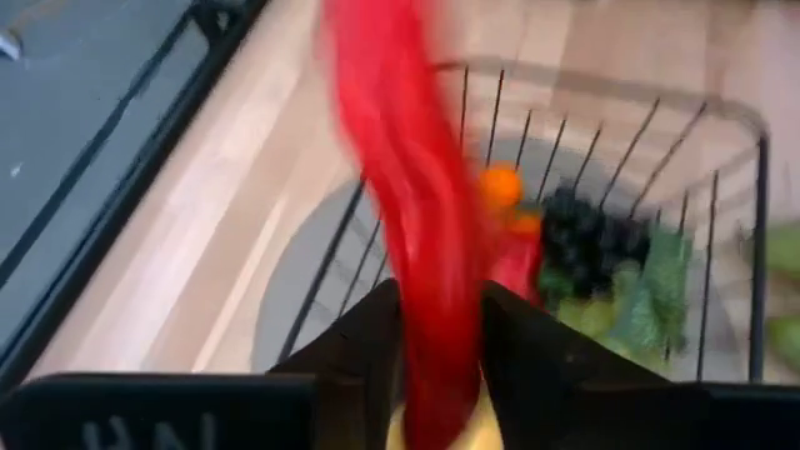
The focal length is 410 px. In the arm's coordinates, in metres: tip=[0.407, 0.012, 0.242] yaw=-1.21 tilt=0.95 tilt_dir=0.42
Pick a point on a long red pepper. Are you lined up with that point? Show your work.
Long red pepper: at (413, 238)
Going straight down, the gripper lands at: (441, 299)
Offset right in the picture ≈ -0.006 m
Offset up in the picture ≈ 0.007 m
Picture right, in the arm's axes = (cos(yaw), sin(yaw)) = (cos(-1.21), sin(-1.21)) = (0.353, -0.936)
Picture up, in the arm's axes = (-sin(yaw), cos(yaw)) = (0.936, 0.353)
Move = offset right × picture right + offset up × picture up = -0.006 × (0.353, -0.936) + 0.007 × (0.936, 0.353) = (0.004, 0.008) m
Target = tip + move = (0.407, 0.012) + (0.004, 0.008) = (0.411, 0.020) m
Distance to move = √(0.004² + 0.008²) = 0.009 m
Lined up (within 0.02 m)? 0.009 < 0.02, so yes
